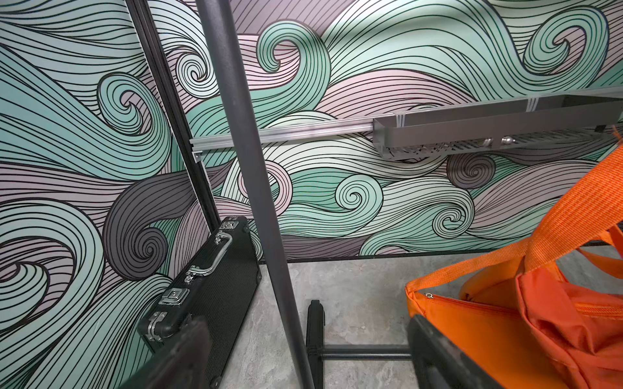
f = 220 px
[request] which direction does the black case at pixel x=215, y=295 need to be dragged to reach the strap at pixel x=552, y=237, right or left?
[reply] right
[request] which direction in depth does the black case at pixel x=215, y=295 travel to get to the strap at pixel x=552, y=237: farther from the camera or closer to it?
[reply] closer
